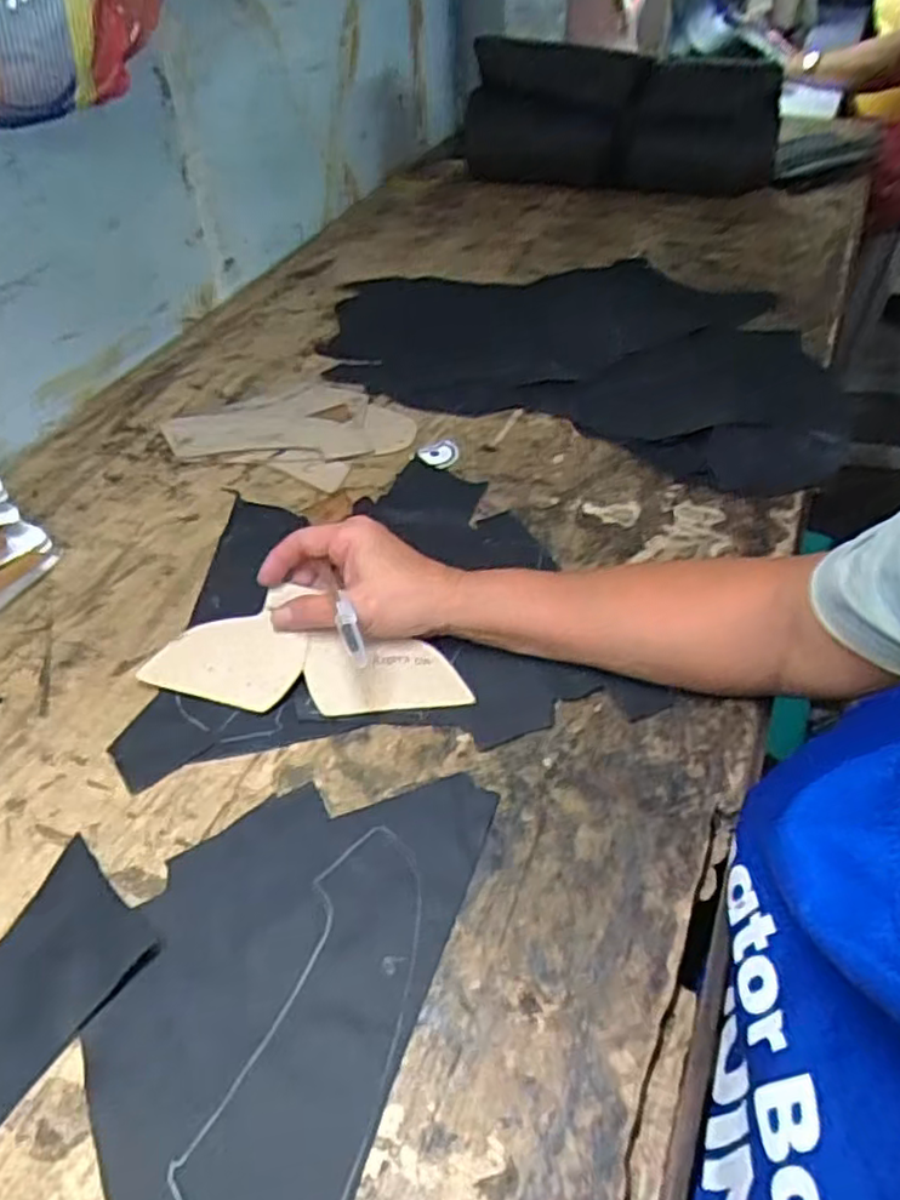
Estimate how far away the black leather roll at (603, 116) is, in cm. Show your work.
Edge pixels: (466, 106), (778, 133)
Actual size: about 40.4 cm
Size in the image = sqrt((778 - 466)^2 + (133 - 106)^2) = 313 px
Focal length: about 790 px
Depth = focal length * actual size / size in the image = 790 * 40.4 / 313 = 102.0 cm
